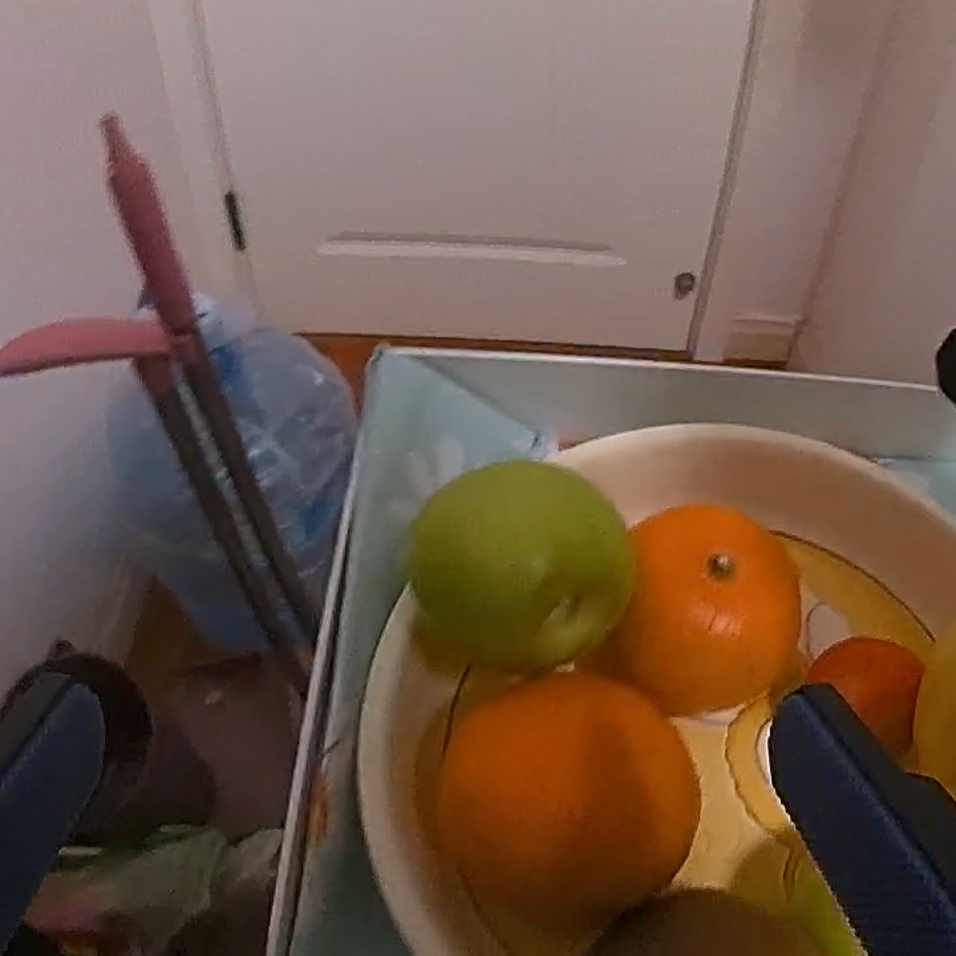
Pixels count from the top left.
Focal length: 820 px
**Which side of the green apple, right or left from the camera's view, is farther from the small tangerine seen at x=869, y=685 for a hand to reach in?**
Left.

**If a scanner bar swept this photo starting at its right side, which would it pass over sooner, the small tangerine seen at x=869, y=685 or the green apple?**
The small tangerine.

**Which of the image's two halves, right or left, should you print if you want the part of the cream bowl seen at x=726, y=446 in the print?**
Right.

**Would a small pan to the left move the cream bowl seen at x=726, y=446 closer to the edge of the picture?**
Yes.

